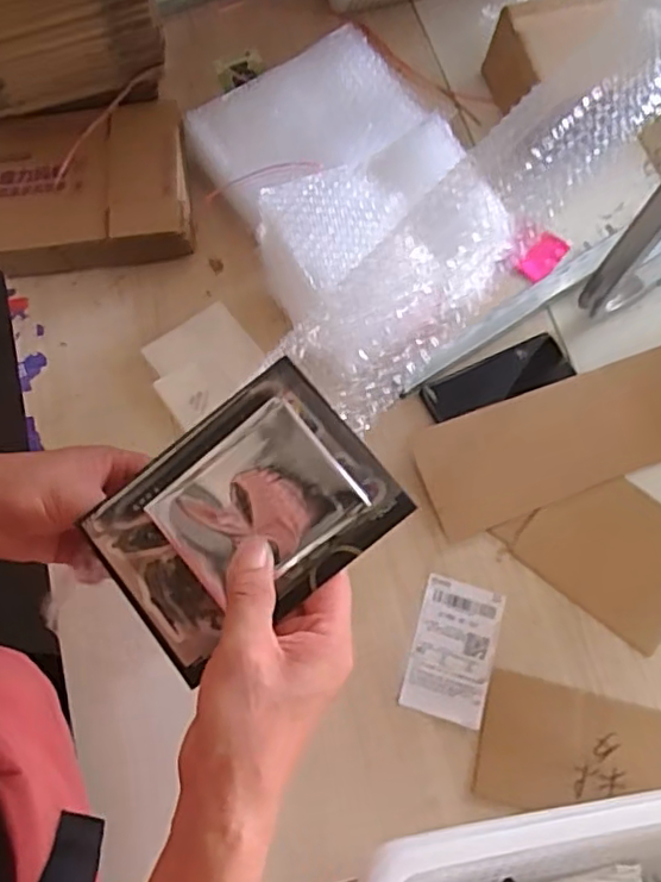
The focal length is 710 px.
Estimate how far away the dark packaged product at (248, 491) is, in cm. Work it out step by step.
Edges: (135, 612), (353, 430)
Physical size ≈ 15.6 cm
Size in pixels = √((353 − 135)² + (612 − 430)²) = 284 px
Distance from the camera = focal length × physical size / size in pixels = 710 × 15.6 / 284 = 39.0 cm
